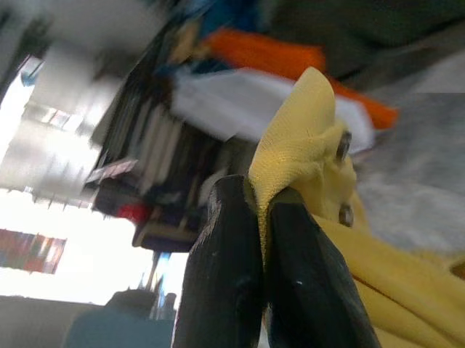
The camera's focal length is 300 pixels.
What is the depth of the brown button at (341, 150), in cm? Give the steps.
True size ≈ 1.3 cm
Endpoints: (338, 161), (348, 132)
Apparent size = √((348 - 338)² + (161 - 132)²) = 31 px
Distance from the camera = focal length · true size / apparent size = 300 · 1.3 / 31 = 12.6 cm
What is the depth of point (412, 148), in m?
0.969
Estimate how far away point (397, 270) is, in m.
0.095
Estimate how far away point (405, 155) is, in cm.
98.2
